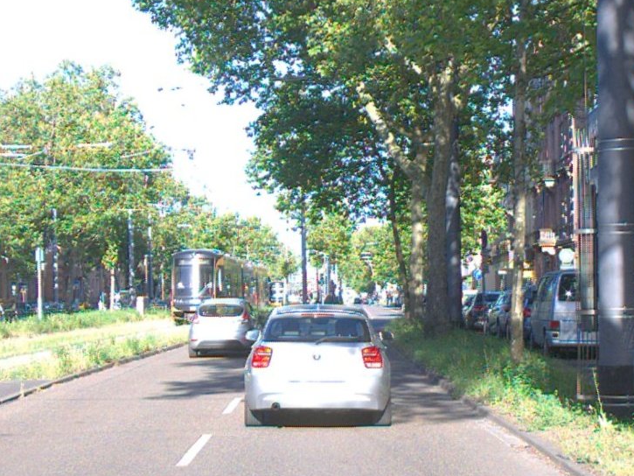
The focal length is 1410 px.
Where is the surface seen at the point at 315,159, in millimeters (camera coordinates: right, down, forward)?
(-47, -3093, 59103)

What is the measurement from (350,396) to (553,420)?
7.51 feet

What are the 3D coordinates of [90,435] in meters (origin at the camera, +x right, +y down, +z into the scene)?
(-2.55, 2.12, 15.91)

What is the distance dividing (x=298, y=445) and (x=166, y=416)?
4.15m

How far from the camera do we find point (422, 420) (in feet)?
57.7

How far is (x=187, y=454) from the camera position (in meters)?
13.8

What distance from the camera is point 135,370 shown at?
95.3 feet

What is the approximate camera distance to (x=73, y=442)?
1526 centimetres

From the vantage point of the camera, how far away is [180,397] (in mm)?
21663

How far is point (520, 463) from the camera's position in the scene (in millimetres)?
12831

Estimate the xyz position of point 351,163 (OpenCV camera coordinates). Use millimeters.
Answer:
(1357, -2735, 54693)

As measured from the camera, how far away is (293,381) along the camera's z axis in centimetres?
1582

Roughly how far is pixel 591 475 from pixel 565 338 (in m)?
18.2

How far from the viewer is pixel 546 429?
15183mm

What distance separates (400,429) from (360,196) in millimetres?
52676

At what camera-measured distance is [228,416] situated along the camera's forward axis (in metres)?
18.2
